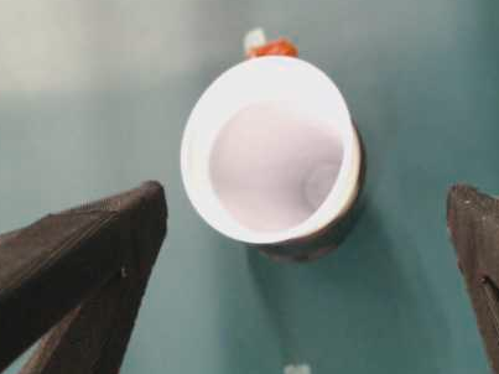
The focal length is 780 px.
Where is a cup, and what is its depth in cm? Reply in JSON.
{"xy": [271, 157], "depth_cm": 37.9}
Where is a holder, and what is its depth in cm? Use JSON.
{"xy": [318, 237], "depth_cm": 35.4}
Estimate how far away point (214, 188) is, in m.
0.344
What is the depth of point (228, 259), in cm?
40.1
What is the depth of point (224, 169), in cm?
35.5
